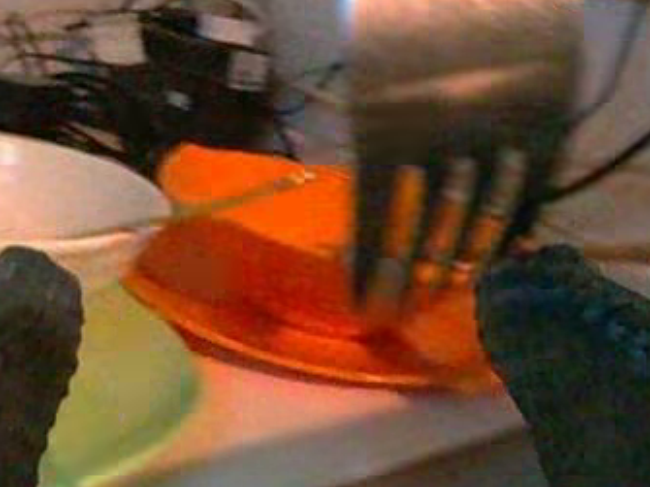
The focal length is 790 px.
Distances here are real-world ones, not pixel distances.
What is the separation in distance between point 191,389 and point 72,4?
623 millimetres

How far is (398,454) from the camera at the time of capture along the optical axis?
0.981ft

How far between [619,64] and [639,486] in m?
0.447

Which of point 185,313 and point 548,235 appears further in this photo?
point 548,235

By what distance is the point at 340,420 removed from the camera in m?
0.312

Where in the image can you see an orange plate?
(282, 264)

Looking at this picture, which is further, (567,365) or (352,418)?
(352,418)

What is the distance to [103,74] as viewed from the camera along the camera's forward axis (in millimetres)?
671

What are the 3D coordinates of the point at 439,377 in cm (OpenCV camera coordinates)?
(4.8, 5.6, 34.4)

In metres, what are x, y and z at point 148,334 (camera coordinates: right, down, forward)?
(-0.072, 0.037, 0.312)

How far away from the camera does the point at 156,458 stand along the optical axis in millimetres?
254

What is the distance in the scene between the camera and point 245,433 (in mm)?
285

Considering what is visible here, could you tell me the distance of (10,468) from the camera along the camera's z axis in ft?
0.245

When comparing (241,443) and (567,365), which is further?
(241,443)

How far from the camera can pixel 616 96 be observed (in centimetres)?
48.1

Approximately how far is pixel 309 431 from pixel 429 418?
0.196 feet

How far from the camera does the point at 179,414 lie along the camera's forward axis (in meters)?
0.254

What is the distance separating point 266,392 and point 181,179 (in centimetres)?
13.6
